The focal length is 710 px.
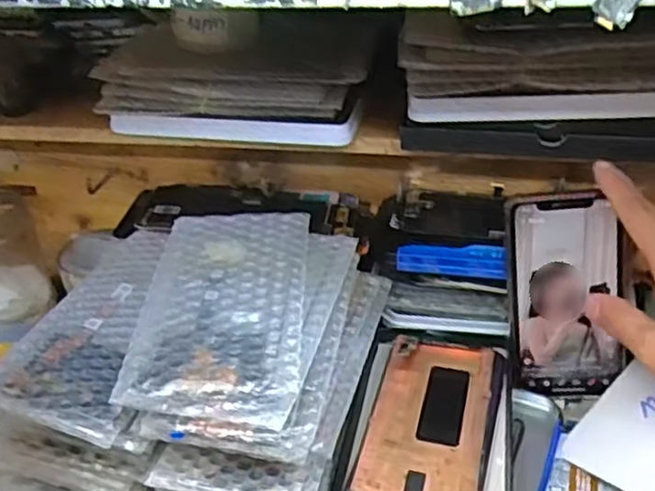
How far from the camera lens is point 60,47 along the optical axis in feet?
1.836

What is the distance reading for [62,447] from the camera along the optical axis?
40.8cm

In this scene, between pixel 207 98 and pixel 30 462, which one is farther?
pixel 207 98

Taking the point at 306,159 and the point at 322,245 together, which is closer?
the point at 322,245

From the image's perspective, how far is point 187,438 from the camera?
356mm

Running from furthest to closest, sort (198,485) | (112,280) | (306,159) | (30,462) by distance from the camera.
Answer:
1. (306,159)
2. (112,280)
3. (30,462)
4. (198,485)

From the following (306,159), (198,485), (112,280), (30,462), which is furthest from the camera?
(306,159)

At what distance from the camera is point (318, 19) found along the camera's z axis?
1.537ft

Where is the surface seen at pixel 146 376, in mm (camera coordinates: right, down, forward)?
(-92, 67, 364)

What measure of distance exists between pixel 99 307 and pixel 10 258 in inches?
10.55

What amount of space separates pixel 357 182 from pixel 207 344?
23.6cm

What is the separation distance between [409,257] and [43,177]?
329 millimetres

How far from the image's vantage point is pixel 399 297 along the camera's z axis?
52.6cm

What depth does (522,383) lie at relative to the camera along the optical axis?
507 millimetres

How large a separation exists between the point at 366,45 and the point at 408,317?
0.200 metres

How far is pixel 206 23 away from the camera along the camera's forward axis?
481mm

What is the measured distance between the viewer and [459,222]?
1.669 feet

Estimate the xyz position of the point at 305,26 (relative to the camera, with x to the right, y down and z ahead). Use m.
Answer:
(-0.014, -0.145, 0.470)

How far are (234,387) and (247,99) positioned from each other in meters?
0.214

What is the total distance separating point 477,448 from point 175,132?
0.298 metres

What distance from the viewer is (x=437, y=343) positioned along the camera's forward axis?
0.495 metres

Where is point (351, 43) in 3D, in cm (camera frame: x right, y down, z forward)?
(1.6, -13.4, 47.1)

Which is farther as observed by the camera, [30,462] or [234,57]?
[234,57]
